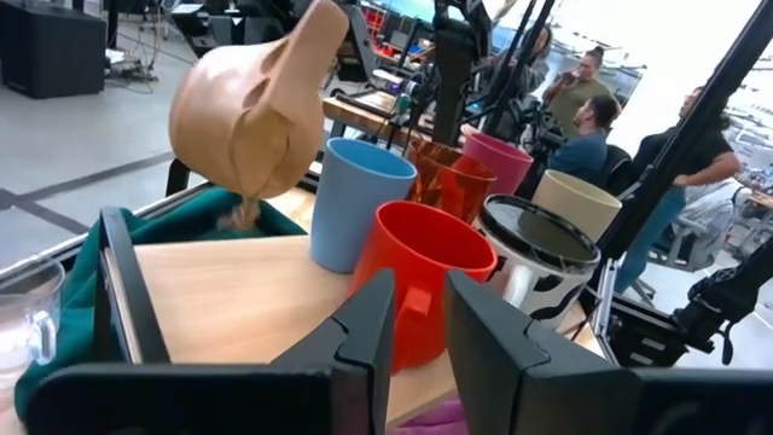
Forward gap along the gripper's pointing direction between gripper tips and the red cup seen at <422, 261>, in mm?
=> 102 millimetres.
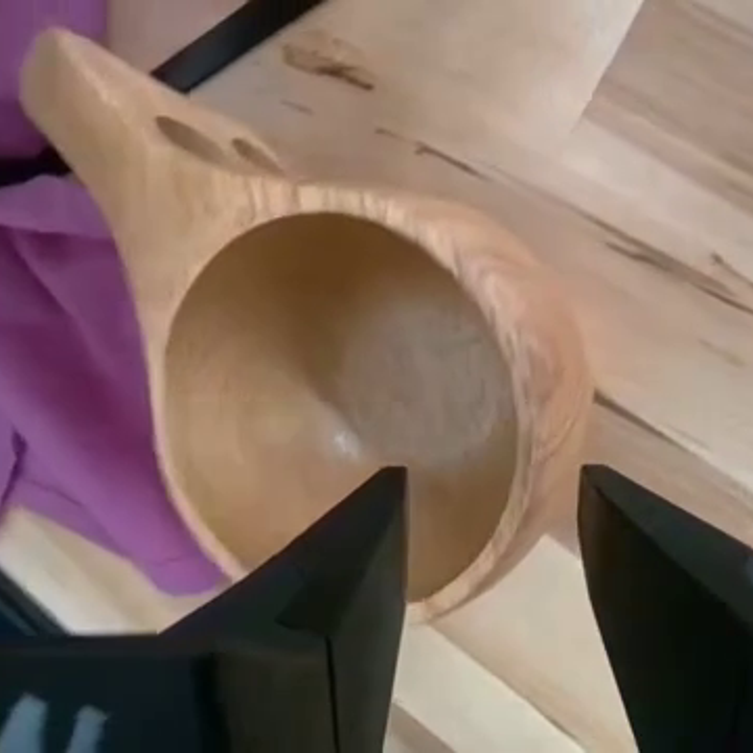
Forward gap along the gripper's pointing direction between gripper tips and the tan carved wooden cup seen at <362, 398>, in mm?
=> 77 millimetres.
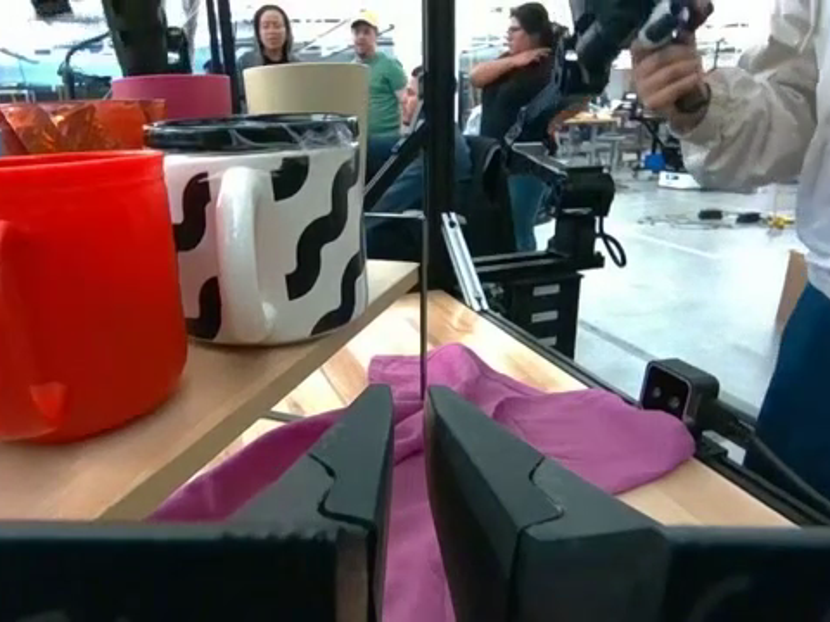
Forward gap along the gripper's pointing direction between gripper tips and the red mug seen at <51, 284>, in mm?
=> 55 millimetres.
